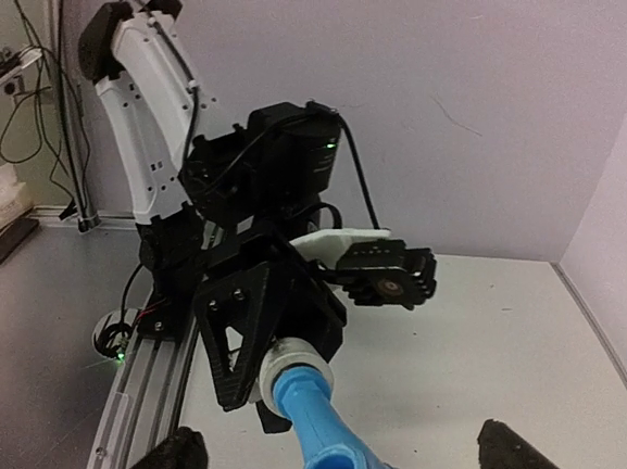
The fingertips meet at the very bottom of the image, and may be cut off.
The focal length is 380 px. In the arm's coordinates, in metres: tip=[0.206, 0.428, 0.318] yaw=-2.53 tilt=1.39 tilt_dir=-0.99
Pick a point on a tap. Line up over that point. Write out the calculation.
Tap: pixel (326, 434)
Spot straight below the gripper: (340, 467)
Offset right in the picture ≈ -0.004 m
Offset up in the picture ≈ 0.016 m
Picture right, in the arm's axes = (cos(yaw), sin(yaw)) = (cos(-2.53), sin(-2.53)) = (-0.819, -0.574)
Picture up, in the arm's axes = (-sin(yaw), cos(yaw)) = (0.574, -0.819)
Move = offset right × picture right + offset up × picture up = -0.004 × (-0.819, -0.574) + 0.016 × (0.574, -0.819) = (0.012, -0.011) m
Goal = tip + move = (0.206, 0.428) + (0.012, -0.011) = (0.218, 0.417) m
Length of the move = √(0.012² + (-0.011)²) = 0.016 m
Lined up before moving (within 0.02 m)? 0.016 < 0.02, so yes
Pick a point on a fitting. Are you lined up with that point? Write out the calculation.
Fitting: pixel (285, 364)
Spot straight below the gripper: (340, 467)
Offset right in the picture ≈ -0.021 m
Offset up in the picture ≈ 0.065 m
Picture right, in the arm's axes = (cos(yaw), sin(yaw)) = (cos(-2.53), sin(-2.53)) = (-0.819, -0.574)
Picture up, in the arm's axes = (-sin(yaw), cos(yaw)) = (0.574, -0.819)
Move = offset right × picture right + offset up × picture up = -0.021 × (-0.819, -0.574) + 0.065 × (0.574, -0.819) = (0.055, -0.041) m
Goal = tip + move = (0.206, 0.428) + (0.055, -0.041) = (0.261, 0.387) m
Length of the move = √(0.055² + (-0.041)²) = 0.069 m
Lined up (within 0.02 m)? 0.069 ≥ 0.02, so no
